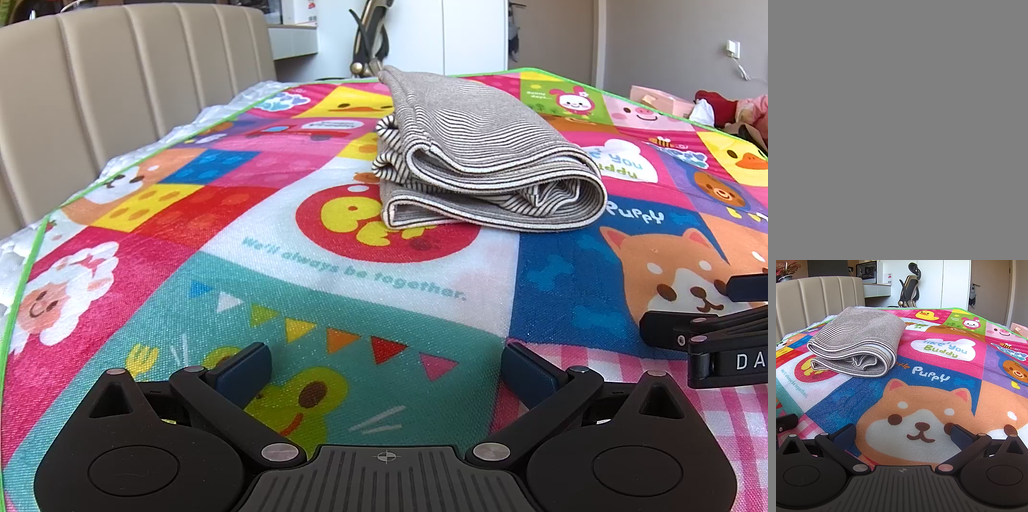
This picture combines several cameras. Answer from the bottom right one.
Prompt: Can you tell if the office chair seen at (911, 291) is closer to the camera than pixel (930, 424)?
Response: No.

Prompt: For this image, determine the depth of pixel (854, 304). Give it in inches. A rough figure will do. Say it as you would aloud.
Response: Forty-one inches.

Prompt: What's the as-the-crow-flies distance from pixel (854, 304) to pixel (930, 424) (inches)? A rough figure will do. Say it as you would aloud.
Response: Forty-nine inches.

Prompt: What's the range from the camera to pixel (920, 271) (inches)? A rough figure will do. Say it as you would aloud.
Response: Fifty-four inches.

Prompt: Checking: how far is pixel (876, 340) from my camera right now (inches)? A rough figure will do. Say it as you would aloud.
Response: Eight inches.

Prompt: From the camera, how far is pixel (990, 380) (inches)? A rough figure will do. Say it as you would aloud.
Response: Nine inches.

Prompt: whats closer to the camera pixel (963, 350) or pixel (801, 340)
Response: Pixel (963, 350).

Prompt: Please compute the straight-line distance between the office chair seen at (911, 291) and pixel (963, 350). Give it in inches. A rough figure will do. Say it as you would aloud.
Response: Sixty-six inches.

